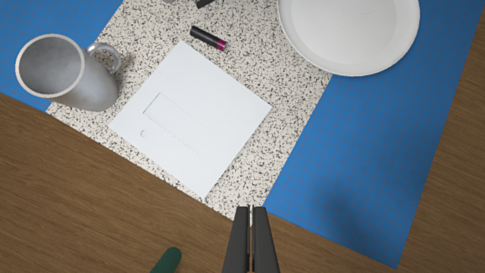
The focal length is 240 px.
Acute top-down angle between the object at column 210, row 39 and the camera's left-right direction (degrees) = 27°
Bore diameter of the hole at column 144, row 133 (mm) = 12mm
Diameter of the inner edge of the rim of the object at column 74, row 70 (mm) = 76mm
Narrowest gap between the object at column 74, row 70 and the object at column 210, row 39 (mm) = 119mm
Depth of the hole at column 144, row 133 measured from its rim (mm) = 4mm
